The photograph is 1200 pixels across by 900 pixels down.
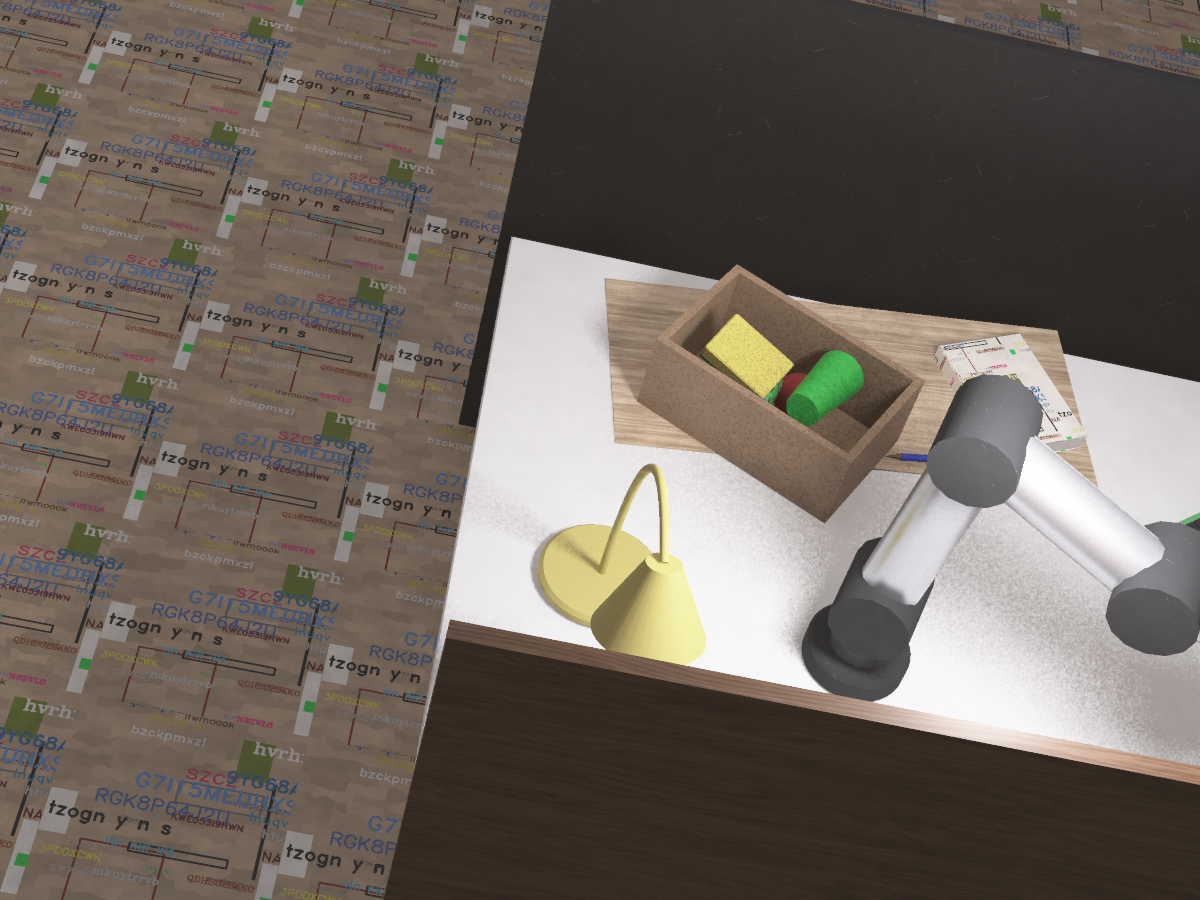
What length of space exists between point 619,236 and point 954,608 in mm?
998

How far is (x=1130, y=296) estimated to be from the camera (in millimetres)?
3351

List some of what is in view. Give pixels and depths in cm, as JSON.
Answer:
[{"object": "sponge", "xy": [746, 357], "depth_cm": 268.1}]

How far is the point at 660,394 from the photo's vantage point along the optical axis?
2727 mm

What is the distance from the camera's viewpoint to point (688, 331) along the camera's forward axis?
2.738 meters

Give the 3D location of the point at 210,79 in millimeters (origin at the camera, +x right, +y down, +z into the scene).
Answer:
(-789, -751, 4206)

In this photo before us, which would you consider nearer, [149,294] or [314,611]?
[314,611]

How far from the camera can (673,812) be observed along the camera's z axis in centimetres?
191.4

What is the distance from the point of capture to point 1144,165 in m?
3.156

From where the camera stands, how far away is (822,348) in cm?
277.8

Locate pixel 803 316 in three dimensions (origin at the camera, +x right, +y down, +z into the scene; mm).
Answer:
(271, -178, 2766)

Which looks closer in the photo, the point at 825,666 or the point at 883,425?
the point at 825,666

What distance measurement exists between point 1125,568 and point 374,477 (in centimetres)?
168.6

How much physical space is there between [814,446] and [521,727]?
34.84 inches

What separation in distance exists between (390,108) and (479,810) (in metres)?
2.556

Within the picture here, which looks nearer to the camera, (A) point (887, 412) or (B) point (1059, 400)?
(A) point (887, 412)

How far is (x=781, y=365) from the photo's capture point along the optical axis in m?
2.686

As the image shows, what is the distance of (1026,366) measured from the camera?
2.920 meters
